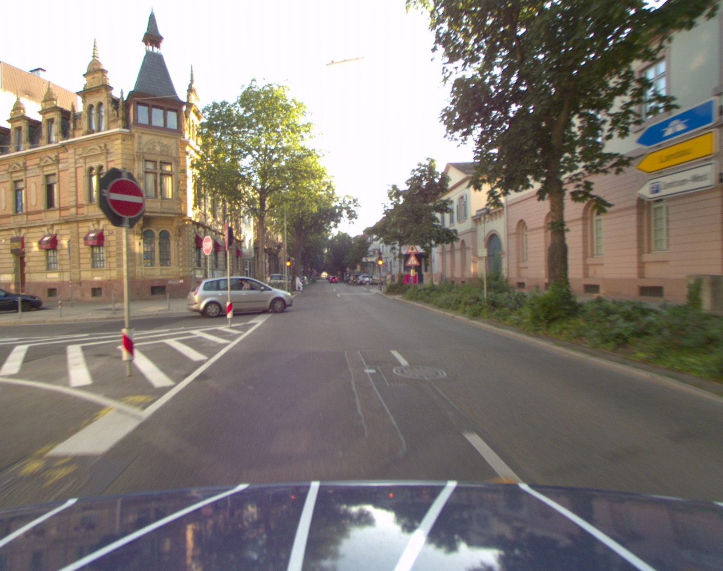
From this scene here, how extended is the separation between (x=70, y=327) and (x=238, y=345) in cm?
918

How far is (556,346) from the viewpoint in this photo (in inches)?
365

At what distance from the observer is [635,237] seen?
52.5 ft

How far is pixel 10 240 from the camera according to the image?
82.0ft

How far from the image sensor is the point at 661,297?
49.4 feet

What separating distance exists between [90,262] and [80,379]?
20866mm

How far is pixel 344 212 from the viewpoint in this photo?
148ft

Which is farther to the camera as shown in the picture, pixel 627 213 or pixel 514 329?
pixel 627 213

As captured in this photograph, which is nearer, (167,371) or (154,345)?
(167,371)

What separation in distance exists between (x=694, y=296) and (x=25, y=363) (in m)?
14.8

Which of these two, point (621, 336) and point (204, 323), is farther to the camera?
point (204, 323)

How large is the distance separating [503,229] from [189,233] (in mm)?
20305

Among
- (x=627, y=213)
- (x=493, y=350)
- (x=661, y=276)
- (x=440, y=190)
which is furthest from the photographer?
(x=440, y=190)

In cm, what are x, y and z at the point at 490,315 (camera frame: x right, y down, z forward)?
(395, 94, 1340)

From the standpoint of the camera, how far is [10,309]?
17938 mm

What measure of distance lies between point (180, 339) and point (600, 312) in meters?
10.8

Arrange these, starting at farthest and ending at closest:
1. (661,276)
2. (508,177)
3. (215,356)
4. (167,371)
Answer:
(661,276) > (508,177) > (215,356) > (167,371)

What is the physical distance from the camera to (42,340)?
1069cm

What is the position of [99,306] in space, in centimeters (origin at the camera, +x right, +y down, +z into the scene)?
(-1421, 114, 2024)

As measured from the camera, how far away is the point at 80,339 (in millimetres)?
10731

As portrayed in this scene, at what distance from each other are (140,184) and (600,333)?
22827mm

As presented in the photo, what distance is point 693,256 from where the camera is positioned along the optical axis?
45.1ft

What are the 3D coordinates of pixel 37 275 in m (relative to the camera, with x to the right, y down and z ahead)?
(-21.69, -0.61, 24.52)
